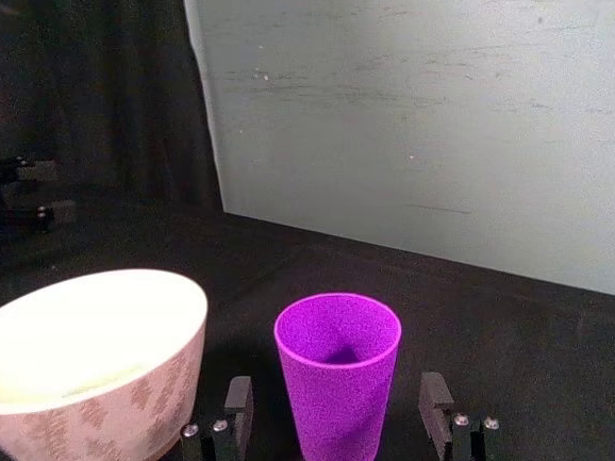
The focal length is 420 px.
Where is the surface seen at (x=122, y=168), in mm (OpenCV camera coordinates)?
(-399, -133, 904)

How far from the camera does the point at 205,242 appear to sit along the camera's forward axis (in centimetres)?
53.2

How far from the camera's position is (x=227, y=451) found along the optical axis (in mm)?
127

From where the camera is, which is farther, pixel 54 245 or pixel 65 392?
pixel 54 245

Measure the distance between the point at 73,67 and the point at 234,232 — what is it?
0.538 m

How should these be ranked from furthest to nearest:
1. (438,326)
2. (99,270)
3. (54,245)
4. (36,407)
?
(54,245)
(99,270)
(438,326)
(36,407)

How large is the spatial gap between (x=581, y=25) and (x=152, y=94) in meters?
0.779

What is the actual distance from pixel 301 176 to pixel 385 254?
0.465 meters

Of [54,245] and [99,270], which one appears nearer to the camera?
[99,270]

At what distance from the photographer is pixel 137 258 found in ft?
1.644

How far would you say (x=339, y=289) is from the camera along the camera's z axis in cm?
41.1

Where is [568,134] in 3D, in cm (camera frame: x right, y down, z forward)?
(37.9, -13.9, 60.3)

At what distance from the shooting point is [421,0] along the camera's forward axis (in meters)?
0.652

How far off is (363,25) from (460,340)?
58.4 centimetres

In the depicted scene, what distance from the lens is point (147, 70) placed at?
88.3cm

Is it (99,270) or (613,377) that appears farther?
(99,270)

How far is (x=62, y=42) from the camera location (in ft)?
2.564

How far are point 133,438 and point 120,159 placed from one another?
0.801m

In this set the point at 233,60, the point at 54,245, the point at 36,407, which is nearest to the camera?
the point at 36,407

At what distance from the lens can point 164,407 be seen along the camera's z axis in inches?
8.36

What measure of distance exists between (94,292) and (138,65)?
730 mm

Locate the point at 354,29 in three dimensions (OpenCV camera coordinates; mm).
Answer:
(82, -349, 727)

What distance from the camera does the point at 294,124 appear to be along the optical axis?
86.4cm
